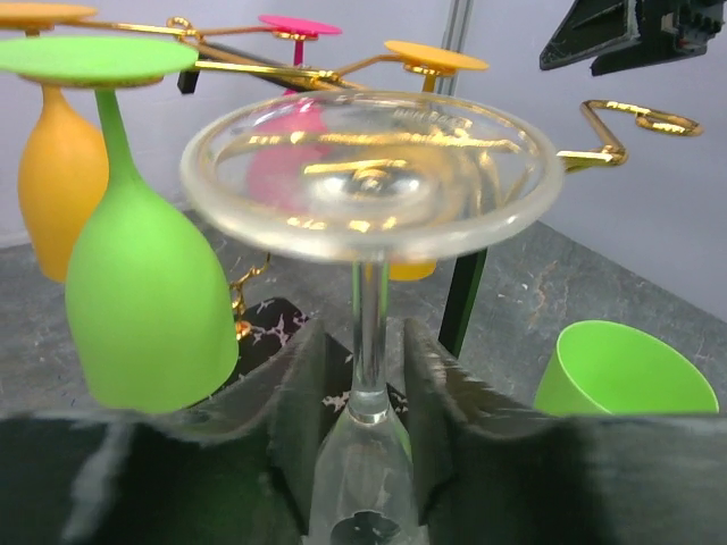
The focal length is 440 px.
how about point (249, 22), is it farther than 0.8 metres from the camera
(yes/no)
no

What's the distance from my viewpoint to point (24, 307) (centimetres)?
45 centimetres

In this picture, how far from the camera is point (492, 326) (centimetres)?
52 centimetres

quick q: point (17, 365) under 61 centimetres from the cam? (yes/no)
yes

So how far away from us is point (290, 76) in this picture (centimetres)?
22 centimetres

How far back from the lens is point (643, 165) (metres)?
0.65 metres

